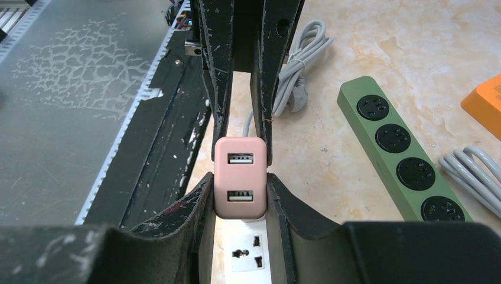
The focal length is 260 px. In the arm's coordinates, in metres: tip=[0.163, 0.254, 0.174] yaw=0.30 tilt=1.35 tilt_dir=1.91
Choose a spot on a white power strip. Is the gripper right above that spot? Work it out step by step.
White power strip: at (244, 234)
Where the gripper would land: (243, 179)
Gap right in the image ≈ -0.020 m
Gap up in the image ≈ -0.012 m
Image right, in the arm's axes = (cos(yaw), sin(yaw)) = (cos(0.30), sin(0.30)) = (0.955, 0.296)
Image up, in the arm's axes = (-sin(yaw), cos(yaw)) = (-0.296, 0.955)
Move = gap right × image right + gap up × image up = -0.020 × (0.955, 0.296) + (-0.012) × (-0.296, 0.955) = (-0.016, -0.017) m
Target = tip + move = (0.163, 0.254) + (-0.016, -0.017) = (0.147, 0.237) m
Length of the move = √((-0.016)² + (-0.017)²) = 0.023 m
Lined up (within 0.02 m)? 0.023 ≥ 0.02, so no
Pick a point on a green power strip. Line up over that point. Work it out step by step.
Green power strip: at (425, 199)
Where the gripper would land: (243, 179)
Gap right in the image ≈ 0.163 m
Gap up in the image ≈ 0.017 m, ignoring height (the point only appears below the landing spot because of the viewpoint)
Image right, in the arm's axes = (cos(yaw), sin(yaw)) = (cos(0.30), sin(0.30)) = (0.955, 0.296)
Image up, in the arm's axes = (-sin(yaw), cos(yaw)) = (-0.296, 0.955)
Move = gap right × image right + gap up × image up = 0.163 × (0.955, 0.296) + 0.017 × (-0.296, 0.955) = (0.151, 0.064) m
Target = tip + move = (0.163, 0.254) + (0.151, 0.064) = (0.314, 0.318) m
Length of the move = √(0.151² + 0.064²) = 0.164 m
Lined up to begin with (within 0.02 m)? 0.164 ≥ 0.02, so no
